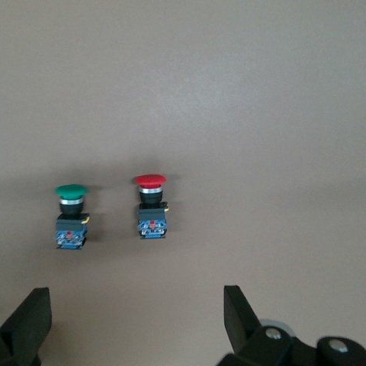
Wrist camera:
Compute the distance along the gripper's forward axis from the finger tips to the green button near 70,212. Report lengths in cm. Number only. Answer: 20.7
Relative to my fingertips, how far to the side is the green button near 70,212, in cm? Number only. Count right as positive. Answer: -9.5
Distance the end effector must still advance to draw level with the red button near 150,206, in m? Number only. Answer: 0.214
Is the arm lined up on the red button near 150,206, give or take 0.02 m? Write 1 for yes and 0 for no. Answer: 1
